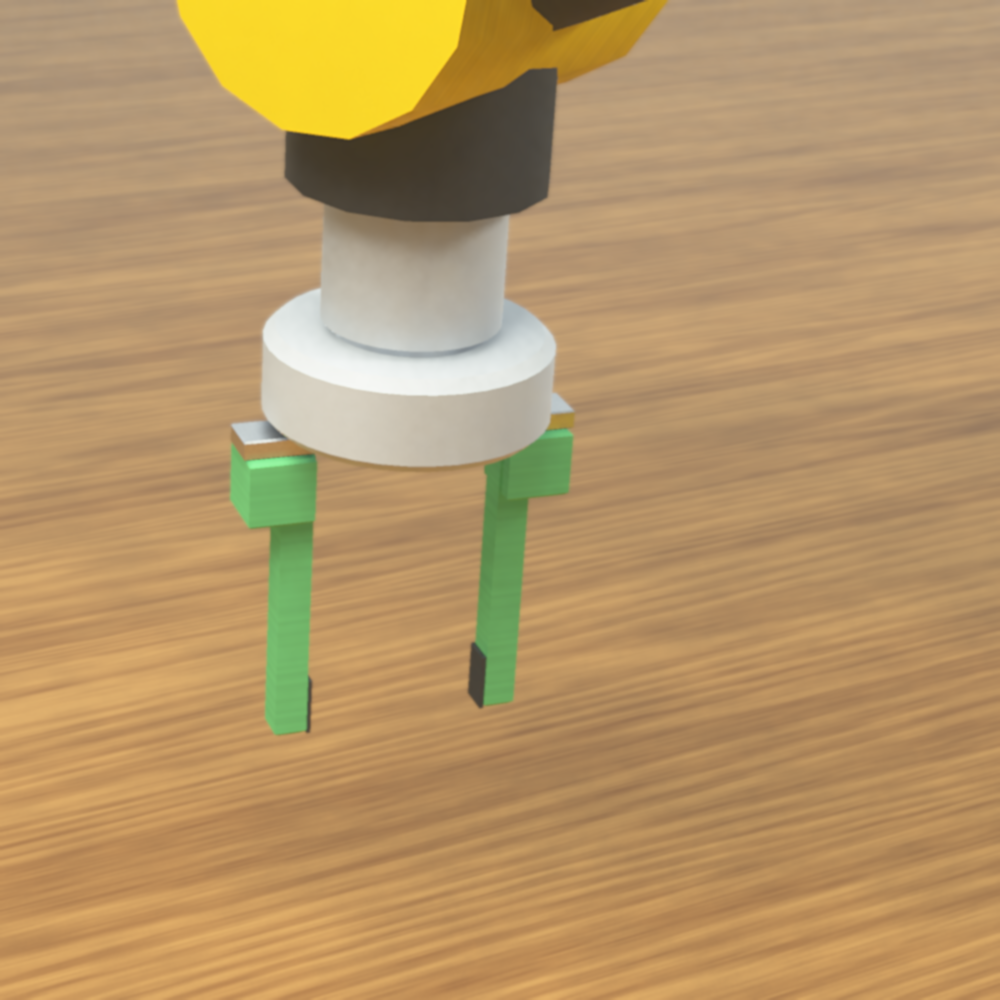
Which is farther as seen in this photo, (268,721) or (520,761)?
(520,761)

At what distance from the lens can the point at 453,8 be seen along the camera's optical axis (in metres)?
0.621

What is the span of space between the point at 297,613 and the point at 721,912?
0.190 meters

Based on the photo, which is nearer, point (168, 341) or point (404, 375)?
point (404, 375)

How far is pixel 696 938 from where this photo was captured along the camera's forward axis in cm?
82.3

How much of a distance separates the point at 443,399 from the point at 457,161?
66 millimetres

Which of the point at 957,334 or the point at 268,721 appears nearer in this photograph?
the point at 268,721

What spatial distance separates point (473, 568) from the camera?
3.780ft

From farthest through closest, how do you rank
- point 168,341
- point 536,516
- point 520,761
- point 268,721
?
1. point 168,341
2. point 536,516
3. point 520,761
4. point 268,721

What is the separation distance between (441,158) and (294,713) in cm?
18.6

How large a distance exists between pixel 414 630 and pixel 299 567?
0.339m

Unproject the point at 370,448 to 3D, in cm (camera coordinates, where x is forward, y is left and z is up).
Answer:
(70.1, 3.6, 1.4)

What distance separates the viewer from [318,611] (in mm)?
1101

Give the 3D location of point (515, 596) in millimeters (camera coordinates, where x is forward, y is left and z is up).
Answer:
(776, -5, -29)

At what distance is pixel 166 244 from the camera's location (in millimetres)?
1773

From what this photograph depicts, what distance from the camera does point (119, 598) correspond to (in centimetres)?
111.6

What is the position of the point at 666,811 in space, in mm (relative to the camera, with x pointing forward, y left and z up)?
(912, -60, -112)

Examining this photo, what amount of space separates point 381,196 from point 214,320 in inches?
35.84

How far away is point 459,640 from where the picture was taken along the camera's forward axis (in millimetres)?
1069

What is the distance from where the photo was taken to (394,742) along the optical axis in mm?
970

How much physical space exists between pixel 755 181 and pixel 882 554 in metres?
0.855

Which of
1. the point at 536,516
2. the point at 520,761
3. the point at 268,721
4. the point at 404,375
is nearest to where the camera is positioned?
the point at 404,375

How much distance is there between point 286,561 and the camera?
0.741m
